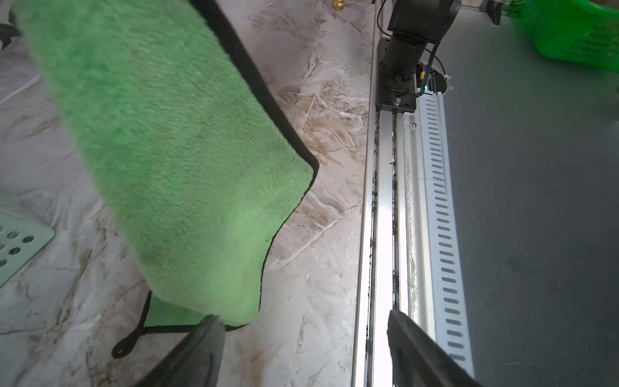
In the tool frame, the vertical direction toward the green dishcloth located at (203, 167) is up.
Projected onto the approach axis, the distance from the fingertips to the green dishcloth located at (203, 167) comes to 3 cm.
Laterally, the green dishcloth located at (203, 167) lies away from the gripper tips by 5 cm left.
